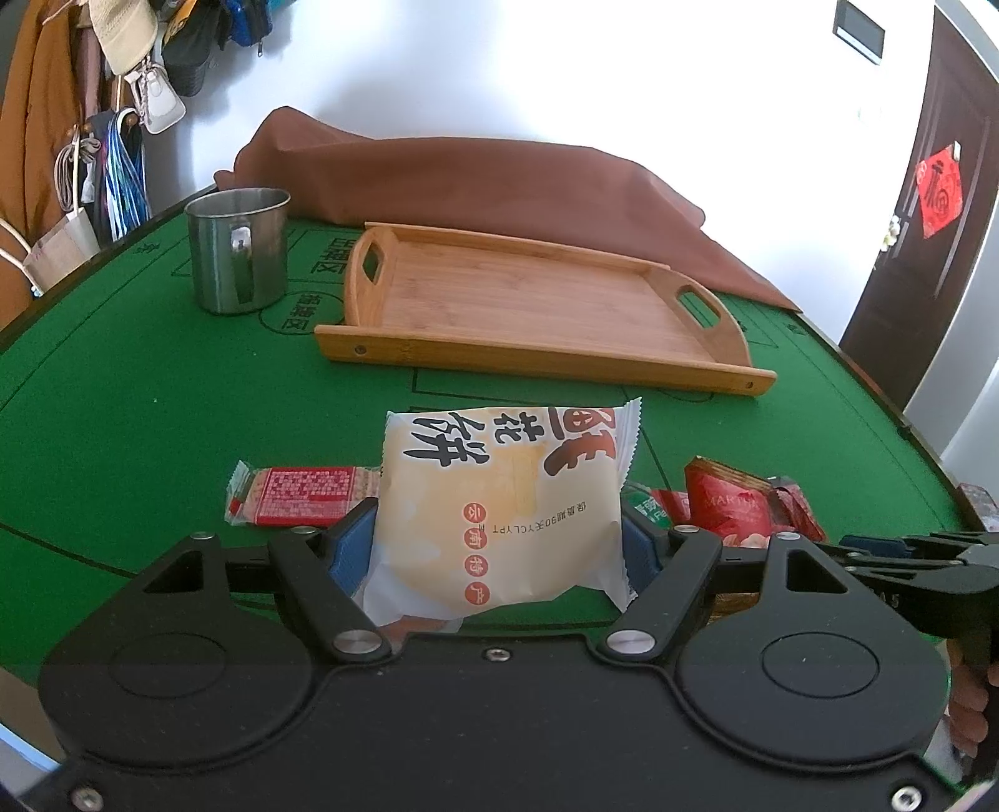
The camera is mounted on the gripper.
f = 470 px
How far is the cream pastry pack at (506, 506) from me, looking through this camera? about 146 millimeters
Not the length, the width: how wide is the cream pastry pack at (506, 506)? about 76 millimeters
Q: distance between the wooden tray at (536, 300) and the red wafer pack at (300, 496)? about 297 millimeters
Could you estimate how far the wooden tray is from the camera? about 433 millimeters
Between the steel mug and the red wafer pack at (300, 496), which is further from where the shot was taken? the steel mug
